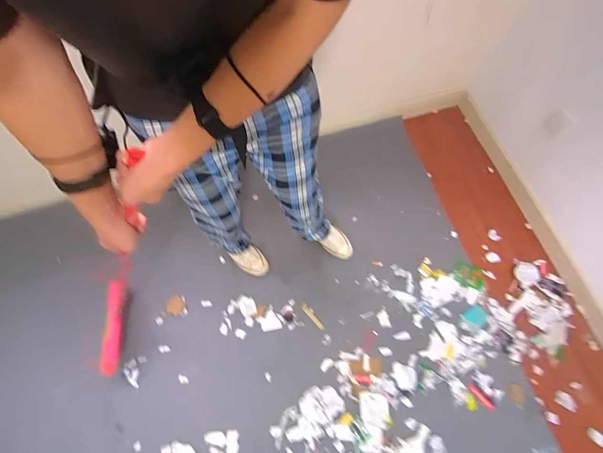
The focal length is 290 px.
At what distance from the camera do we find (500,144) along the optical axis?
1351 millimetres

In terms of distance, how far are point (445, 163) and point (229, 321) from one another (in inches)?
49.87

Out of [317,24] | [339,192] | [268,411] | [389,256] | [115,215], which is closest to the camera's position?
[317,24]

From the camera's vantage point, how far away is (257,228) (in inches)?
53.19

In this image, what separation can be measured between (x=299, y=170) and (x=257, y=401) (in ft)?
3.068

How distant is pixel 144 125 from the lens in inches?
18.60

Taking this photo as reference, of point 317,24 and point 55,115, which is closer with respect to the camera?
point 317,24

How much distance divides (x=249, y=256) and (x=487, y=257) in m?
1.059

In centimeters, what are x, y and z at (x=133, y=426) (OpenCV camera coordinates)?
(-63.7, 75.8, 109.8)

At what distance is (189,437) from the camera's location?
1077mm

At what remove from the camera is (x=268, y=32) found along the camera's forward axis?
297 mm

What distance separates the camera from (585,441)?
1120 mm

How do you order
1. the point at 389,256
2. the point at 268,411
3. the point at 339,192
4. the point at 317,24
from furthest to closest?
1. the point at 339,192
2. the point at 389,256
3. the point at 268,411
4. the point at 317,24

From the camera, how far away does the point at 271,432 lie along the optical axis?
1079mm

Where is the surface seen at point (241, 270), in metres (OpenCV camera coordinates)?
(-0.268, 0.194, 1.286)

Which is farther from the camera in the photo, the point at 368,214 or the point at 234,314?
the point at 368,214

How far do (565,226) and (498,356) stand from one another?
60.7 cm

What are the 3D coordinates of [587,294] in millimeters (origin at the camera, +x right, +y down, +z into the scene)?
(1171, 280, 1184)

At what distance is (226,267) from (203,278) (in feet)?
0.358

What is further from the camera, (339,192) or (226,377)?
(339,192)

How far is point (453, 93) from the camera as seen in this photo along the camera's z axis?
1484 mm

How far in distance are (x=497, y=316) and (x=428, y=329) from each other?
0.992 ft

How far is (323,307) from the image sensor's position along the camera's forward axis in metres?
1.216
